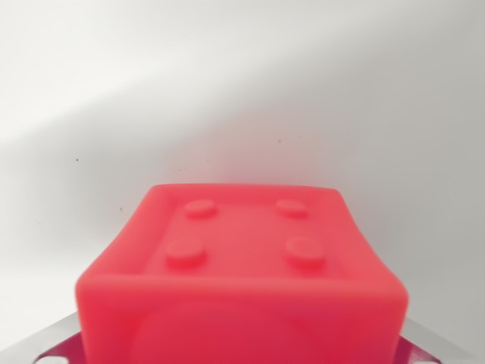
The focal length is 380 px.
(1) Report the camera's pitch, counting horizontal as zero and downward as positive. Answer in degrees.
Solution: 73°
